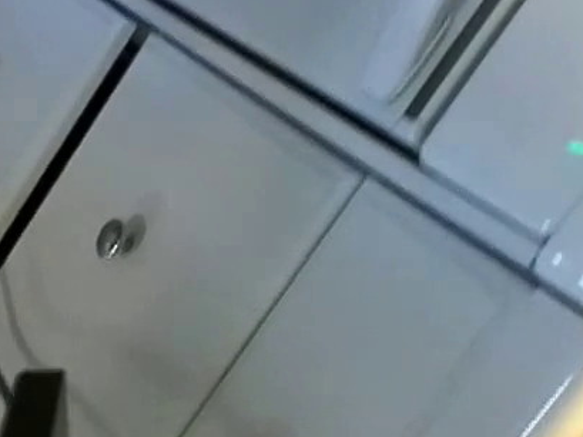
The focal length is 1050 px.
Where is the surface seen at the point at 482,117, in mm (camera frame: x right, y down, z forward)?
(97, -52, 565)

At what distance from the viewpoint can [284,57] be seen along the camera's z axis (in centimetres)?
67.0

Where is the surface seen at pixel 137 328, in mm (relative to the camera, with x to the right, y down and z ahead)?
(-108, 77, 720)

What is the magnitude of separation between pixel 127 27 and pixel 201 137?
0.475ft

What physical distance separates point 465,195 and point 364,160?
8.1cm

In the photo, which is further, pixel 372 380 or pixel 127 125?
pixel 127 125

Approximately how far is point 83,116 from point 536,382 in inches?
18.70

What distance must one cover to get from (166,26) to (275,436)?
336 mm

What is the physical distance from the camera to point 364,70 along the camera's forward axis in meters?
0.62

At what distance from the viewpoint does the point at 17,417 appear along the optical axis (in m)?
0.14

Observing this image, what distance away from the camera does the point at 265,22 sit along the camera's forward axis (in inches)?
27.36

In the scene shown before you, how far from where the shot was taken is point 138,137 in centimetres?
79.6

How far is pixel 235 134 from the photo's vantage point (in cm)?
72.4

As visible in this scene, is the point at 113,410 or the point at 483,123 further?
the point at 113,410

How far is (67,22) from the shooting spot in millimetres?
901

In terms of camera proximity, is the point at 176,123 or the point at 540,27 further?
the point at 176,123

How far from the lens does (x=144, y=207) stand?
0.76 meters

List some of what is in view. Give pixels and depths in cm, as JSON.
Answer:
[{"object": "stove-side top drawer", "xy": [300, 399], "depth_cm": 61.3}]
